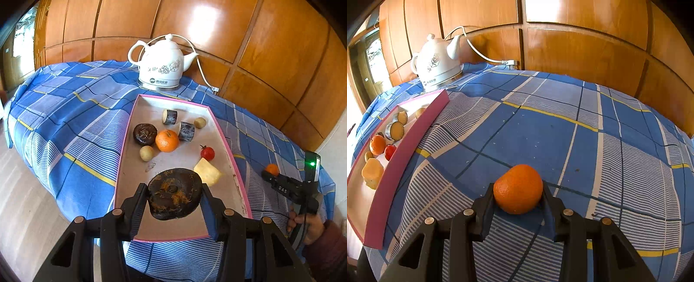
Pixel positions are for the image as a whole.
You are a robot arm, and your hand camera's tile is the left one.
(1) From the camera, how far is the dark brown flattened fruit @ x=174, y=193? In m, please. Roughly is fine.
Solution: Around 0.10 metres
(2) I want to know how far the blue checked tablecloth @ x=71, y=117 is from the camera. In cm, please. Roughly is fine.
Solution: Around 22 centimetres
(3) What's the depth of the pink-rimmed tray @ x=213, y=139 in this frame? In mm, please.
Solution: Around 289 millimetres
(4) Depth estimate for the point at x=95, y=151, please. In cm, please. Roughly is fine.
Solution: Around 20 centimetres
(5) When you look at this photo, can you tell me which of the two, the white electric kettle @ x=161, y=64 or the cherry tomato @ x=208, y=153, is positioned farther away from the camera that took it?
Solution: The white electric kettle
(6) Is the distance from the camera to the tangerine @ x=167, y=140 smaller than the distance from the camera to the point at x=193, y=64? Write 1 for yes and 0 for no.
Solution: 1
